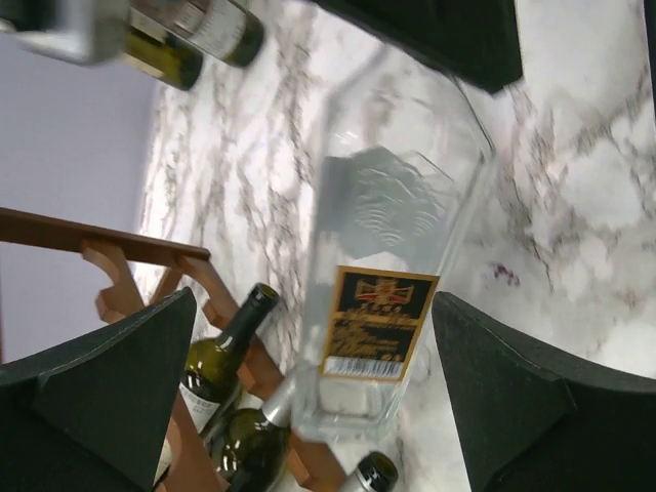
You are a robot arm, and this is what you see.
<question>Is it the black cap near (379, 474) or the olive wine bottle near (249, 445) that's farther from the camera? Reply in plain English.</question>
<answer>Seen from the camera, of the black cap near (379, 474) and the olive wine bottle near (249, 445) the further one is the olive wine bottle.</answer>
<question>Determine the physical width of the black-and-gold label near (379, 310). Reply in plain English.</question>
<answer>The width of the black-and-gold label near (379, 310) is 4.3 cm.</answer>
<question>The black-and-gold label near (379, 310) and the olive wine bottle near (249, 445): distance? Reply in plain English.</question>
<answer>A string stretched from the black-and-gold label near (379, 310) to the olive wine bottle near (249, 445) would measure 23.3 cm.</answer>
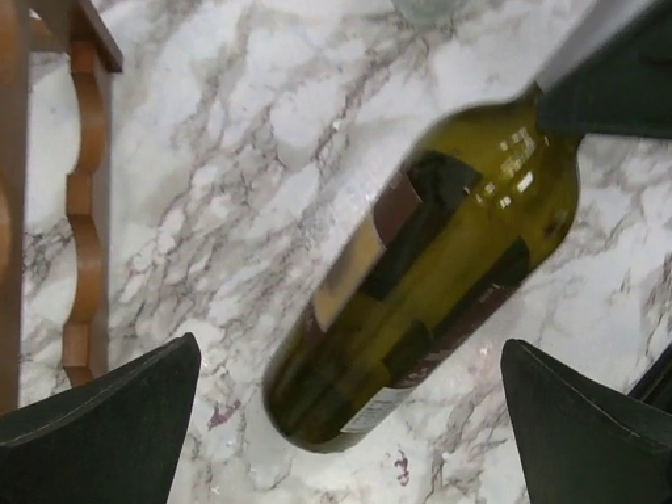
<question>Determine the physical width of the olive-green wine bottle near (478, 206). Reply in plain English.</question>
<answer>The width of the olive-green wine bottle near (478, 206) is 6.5 cm.</answer>
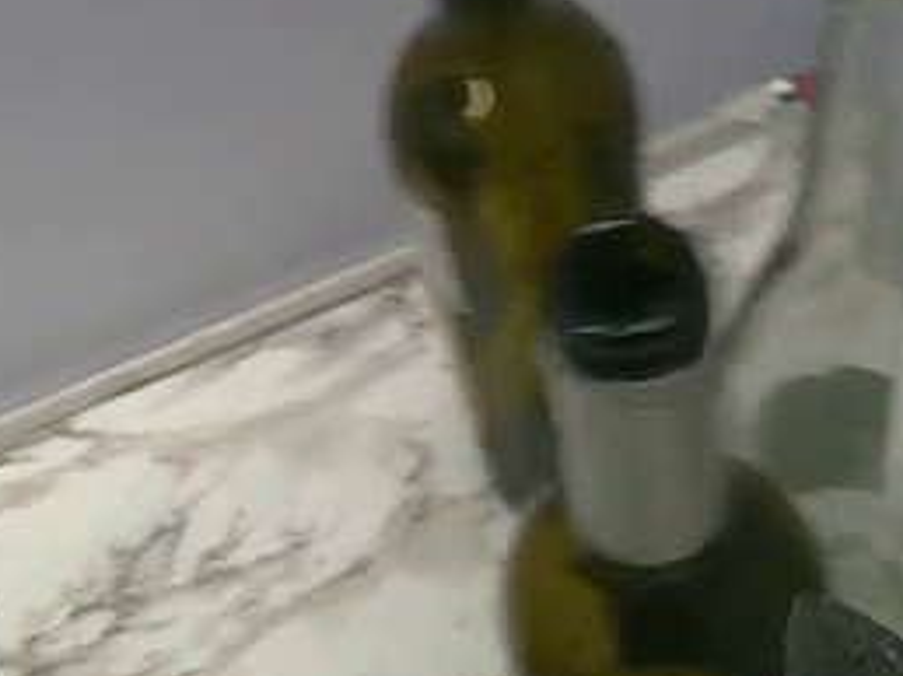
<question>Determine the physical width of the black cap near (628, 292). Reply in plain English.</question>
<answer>The width of the black cap near (628, 292) is 2.5 cm.</answer>
